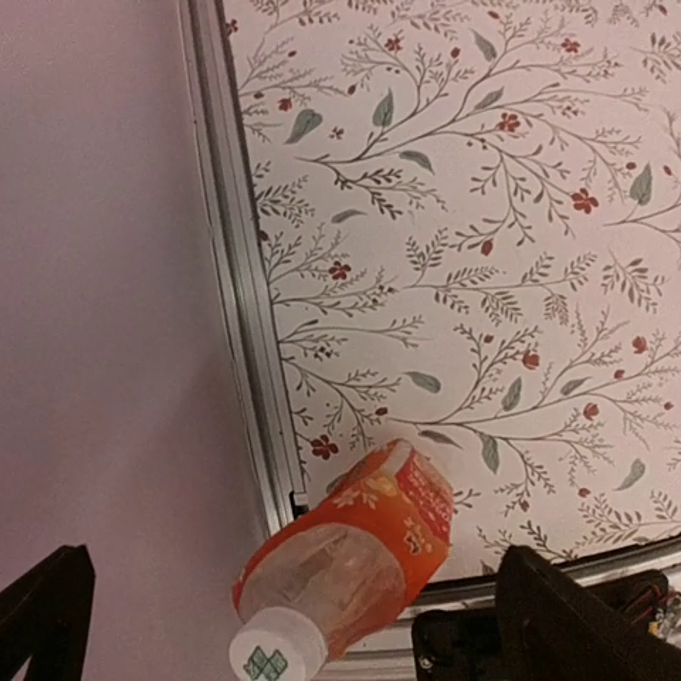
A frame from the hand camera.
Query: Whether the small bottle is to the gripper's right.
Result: yes
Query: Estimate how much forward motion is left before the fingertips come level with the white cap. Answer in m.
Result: 0.016 m
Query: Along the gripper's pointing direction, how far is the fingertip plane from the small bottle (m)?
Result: 0.052 m
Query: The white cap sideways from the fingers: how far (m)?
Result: 0.005 m left
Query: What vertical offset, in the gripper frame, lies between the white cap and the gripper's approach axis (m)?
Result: 0.062 m down
